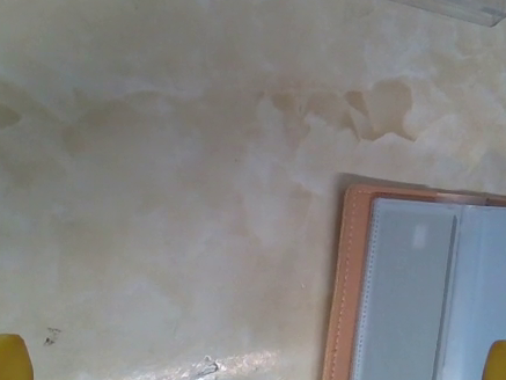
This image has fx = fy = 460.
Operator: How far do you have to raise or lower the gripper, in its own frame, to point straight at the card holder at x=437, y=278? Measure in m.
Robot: down: 0.056
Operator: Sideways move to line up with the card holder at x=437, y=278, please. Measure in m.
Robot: right: 0.084
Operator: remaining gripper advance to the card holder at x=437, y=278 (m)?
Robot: 0.105
